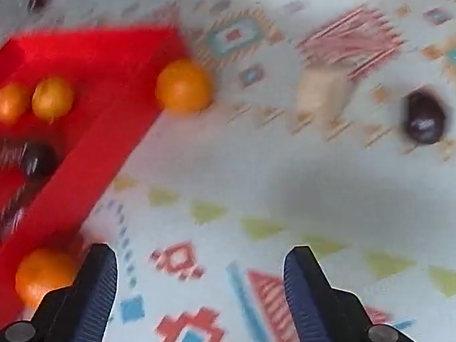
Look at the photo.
**Question:** Which way in the image should the dark chestnut located at (x=423, y=113) be dragged so it ends up nearer the small orange located at (x=183, y=83), left or right?
1: right 2: left
**Answer:** 2

**Question:** Would a gripper moving from the small orange located at (x=183, y=83) to the dark chestnut located at (x=423, y=113) need to go rightward in the frame?
1: yes 2: no
**Answer:** 1

